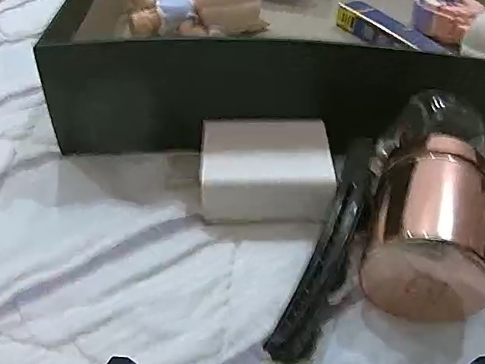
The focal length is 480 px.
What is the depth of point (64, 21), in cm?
17.9
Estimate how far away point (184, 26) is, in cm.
24.3
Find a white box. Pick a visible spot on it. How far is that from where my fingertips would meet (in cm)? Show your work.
Where the fingertips would meet: at (298, 358), depth ≈ 13.1 cm
White box: at (256, 169), depth ≈ 17.4 cm
Forward = object depth - fingertip depth = 17.4 - 13.1 = 4.3 cm
Right of the fingertips ≈ -1.5 cm
Down from the fingertips ≈ -5.8 cm
Total distance = √(forward² + right² + down²) = √(4.3² + (-1.5)² + (-5.8)²) = 7.4 cm
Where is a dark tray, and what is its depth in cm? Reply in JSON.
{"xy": [118, 95], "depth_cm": 17.5}
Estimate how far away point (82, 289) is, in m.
0.151
